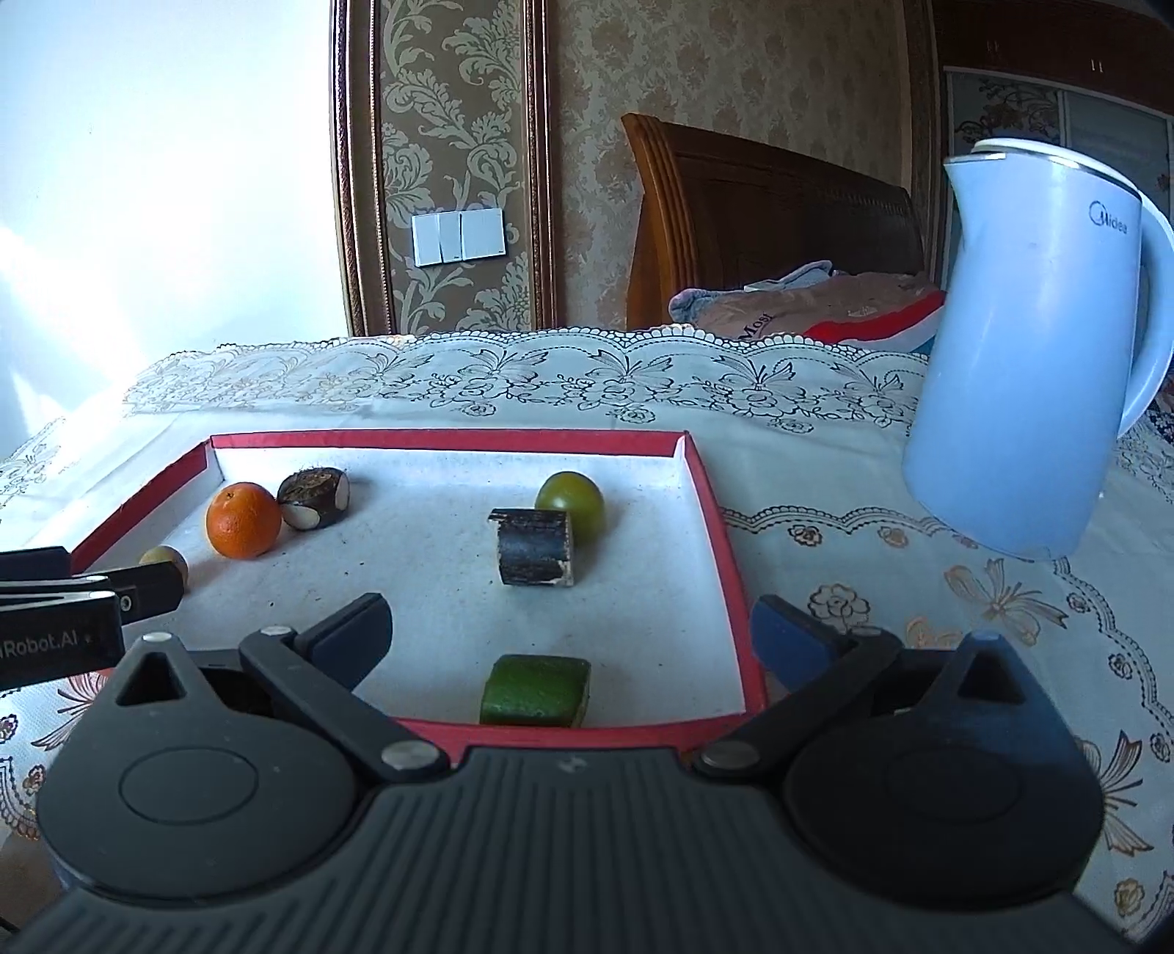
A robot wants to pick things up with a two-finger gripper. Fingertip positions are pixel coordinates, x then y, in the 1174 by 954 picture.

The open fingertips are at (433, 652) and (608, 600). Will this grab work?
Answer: No

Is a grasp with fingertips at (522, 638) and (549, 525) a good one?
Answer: No

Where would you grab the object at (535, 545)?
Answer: [[471, 575], [594, 568]]

